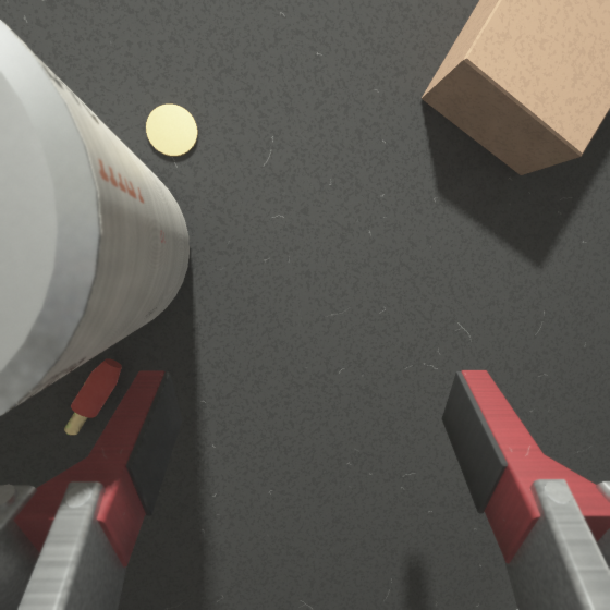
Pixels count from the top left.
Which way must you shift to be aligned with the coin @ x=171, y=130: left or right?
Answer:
left
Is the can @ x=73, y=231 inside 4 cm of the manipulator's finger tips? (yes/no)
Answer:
No.
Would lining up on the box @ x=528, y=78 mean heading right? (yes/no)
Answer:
Yes.
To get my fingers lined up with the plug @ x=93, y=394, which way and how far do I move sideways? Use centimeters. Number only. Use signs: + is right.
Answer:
-8.6
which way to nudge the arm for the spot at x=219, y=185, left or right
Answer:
left
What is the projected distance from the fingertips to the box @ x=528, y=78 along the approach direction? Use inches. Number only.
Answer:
3.3
